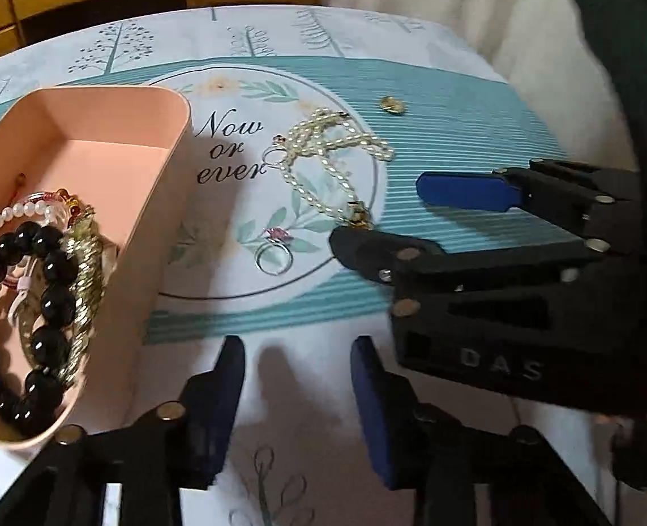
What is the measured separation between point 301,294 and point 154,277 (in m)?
0.07

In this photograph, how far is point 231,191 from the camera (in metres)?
0.18

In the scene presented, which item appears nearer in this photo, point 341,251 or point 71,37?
point 341,251

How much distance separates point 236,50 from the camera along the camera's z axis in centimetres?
25.4

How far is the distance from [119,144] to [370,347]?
0.611ft

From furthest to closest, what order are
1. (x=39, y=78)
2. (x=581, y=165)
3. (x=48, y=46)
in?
(x=48, y=46) → (x=39, y=78) → (x=581, y=165)

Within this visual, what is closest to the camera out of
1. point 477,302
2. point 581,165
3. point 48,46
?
point 477,302

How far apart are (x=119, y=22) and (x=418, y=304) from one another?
405mm

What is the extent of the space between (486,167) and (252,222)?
17.8 centimetres

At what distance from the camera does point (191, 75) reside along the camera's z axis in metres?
0.23

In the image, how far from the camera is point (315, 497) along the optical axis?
0.12 meters

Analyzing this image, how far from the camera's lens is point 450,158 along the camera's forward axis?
0.23 meters

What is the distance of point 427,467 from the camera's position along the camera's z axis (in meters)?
0.06

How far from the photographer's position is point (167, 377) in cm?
12.9

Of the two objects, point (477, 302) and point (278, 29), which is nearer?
point (477, 302)

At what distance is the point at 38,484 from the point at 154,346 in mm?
90

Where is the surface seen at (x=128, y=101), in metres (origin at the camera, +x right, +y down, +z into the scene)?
(-0.104, -0.089, 0.154)

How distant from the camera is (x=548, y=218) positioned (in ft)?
0.44

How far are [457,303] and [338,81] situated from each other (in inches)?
9.05

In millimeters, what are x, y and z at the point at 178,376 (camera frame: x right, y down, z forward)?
(-59, 47, 130)

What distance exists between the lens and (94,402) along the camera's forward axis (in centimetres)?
8.9

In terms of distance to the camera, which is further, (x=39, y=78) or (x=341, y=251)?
(x=39, y=78)

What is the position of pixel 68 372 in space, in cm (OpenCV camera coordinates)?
(-8.2, 3.6, 8.7)
